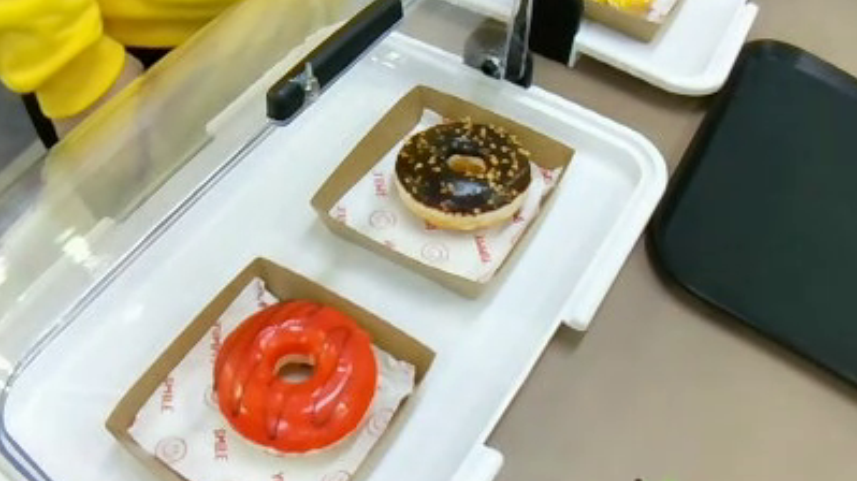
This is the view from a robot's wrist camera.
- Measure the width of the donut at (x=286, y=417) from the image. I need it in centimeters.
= 8.9
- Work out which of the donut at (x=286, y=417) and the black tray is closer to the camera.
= donut
